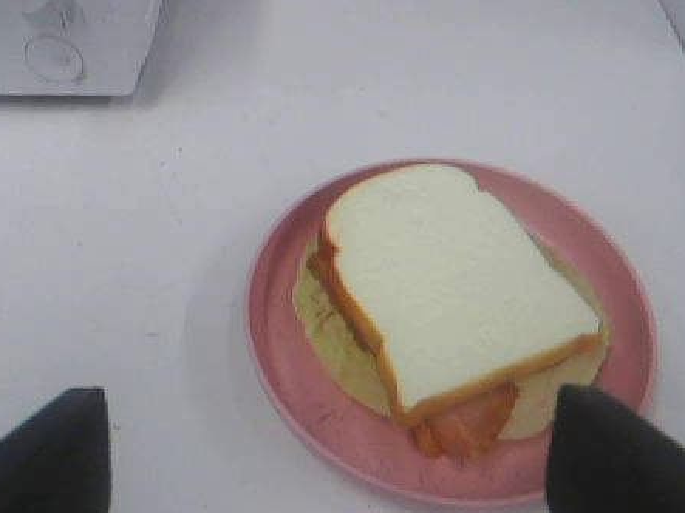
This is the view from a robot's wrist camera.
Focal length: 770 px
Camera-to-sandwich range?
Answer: 36.5 cm
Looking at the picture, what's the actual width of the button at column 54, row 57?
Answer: 3.6 cm
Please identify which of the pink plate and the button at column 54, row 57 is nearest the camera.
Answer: the pink plate
